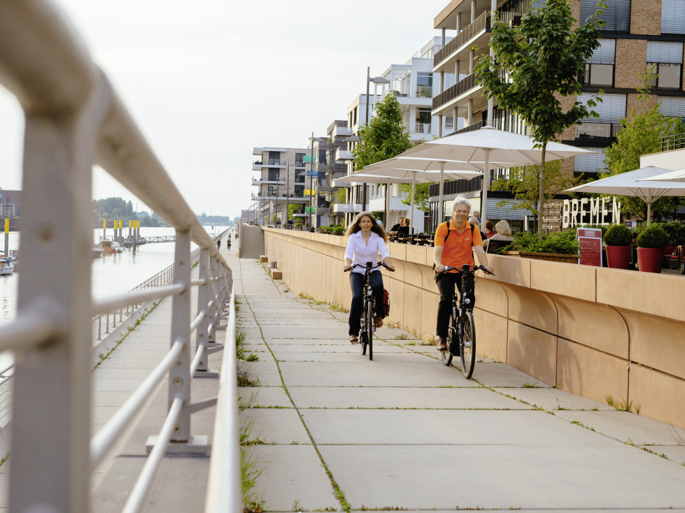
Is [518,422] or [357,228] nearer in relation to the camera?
[518,422]

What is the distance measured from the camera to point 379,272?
9689mm

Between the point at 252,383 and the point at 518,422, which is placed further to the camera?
the point at 252,383

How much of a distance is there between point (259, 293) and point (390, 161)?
58.3 feet

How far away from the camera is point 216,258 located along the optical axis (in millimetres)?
6234

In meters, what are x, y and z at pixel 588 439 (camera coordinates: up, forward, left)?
(-1.19, 4.95, -1.60)

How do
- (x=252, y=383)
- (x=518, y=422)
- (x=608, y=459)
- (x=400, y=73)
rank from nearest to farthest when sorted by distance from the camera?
(x=608, y=459), (x=518, y=422), (x=252, y=383), (x=400, y=73)

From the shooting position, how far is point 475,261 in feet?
32.8

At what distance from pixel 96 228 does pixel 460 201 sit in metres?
7.41

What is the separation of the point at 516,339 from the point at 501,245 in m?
4.43

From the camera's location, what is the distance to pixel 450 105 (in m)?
50.7

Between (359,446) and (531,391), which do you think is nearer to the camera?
(359,446)

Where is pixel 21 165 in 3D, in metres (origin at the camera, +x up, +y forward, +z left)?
(0.09, 0.76, 0.33)

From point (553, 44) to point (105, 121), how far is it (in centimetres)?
1374

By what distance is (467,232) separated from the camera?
8.34 metres

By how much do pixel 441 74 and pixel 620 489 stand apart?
53.6m

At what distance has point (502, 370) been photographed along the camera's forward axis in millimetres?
8146

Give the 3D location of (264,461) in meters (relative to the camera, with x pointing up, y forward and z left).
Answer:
(-1.08, 3.97, 0.41)

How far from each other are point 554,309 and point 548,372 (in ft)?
2.09

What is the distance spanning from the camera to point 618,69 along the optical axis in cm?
4093

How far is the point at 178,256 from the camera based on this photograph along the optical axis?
10.2ft

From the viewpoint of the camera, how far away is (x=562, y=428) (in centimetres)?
530

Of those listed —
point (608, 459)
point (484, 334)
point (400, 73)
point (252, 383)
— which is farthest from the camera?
point (400, 73)
